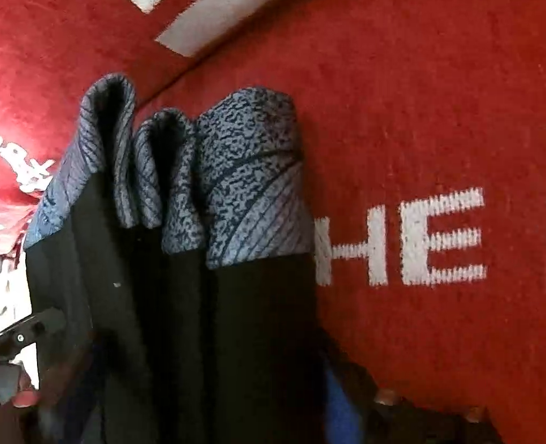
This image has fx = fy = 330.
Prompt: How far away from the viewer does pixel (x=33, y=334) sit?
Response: 17.8cm

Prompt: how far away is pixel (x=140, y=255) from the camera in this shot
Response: 9.0cm

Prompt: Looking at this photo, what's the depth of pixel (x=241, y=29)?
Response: 13.5cm

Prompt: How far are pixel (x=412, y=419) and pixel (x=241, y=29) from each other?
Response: 16.0cm

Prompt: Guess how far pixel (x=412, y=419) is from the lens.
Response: 6.7cm

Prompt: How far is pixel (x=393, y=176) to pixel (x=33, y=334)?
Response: 23.7cm

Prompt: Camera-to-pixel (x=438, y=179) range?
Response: 8.8cm

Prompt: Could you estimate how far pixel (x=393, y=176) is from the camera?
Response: 9.8cm

